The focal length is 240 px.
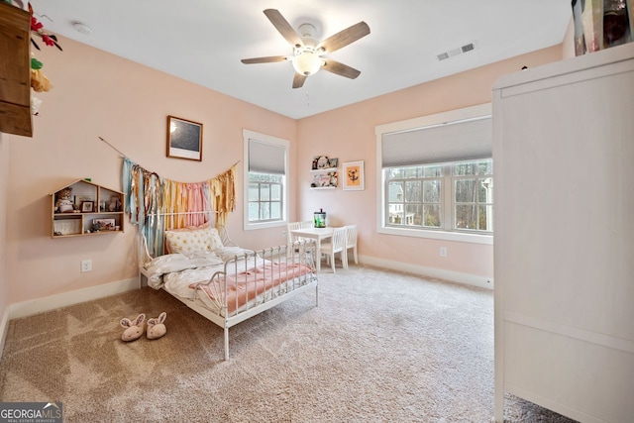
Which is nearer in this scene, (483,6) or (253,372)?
(253,372)

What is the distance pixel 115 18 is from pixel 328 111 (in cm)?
318

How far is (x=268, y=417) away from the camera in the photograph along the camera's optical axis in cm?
131

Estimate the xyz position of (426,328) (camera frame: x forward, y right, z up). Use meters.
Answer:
(2.20, 0.99, -1.06)

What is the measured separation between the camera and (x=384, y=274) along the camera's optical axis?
3.67 meters

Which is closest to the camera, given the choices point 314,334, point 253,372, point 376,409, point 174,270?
point 376,409

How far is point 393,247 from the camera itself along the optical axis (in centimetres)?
395

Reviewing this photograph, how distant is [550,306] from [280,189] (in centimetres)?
434

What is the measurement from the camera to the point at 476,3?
6.86 ft

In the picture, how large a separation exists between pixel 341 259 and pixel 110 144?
3.68m

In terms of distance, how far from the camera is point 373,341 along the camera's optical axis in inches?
78.9

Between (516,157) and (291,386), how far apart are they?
5.87ft

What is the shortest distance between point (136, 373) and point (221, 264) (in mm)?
1206

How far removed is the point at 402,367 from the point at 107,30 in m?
4.01

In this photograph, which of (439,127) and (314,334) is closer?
(314,334)

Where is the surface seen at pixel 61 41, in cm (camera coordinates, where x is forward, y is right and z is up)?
(251, -263, 176)

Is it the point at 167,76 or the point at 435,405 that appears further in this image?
the point at 167,76

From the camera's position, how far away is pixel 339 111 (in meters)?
4.51

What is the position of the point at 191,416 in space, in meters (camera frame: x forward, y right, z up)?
(1.31, -0.67, -1.10)

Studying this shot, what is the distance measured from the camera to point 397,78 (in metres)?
3.41

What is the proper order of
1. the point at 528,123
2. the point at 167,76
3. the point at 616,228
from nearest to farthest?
the point at 616,228
the point at 528,123
the point at 167,76

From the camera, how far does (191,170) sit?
3549 millimetres

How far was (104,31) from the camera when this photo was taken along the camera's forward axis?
7.97ft
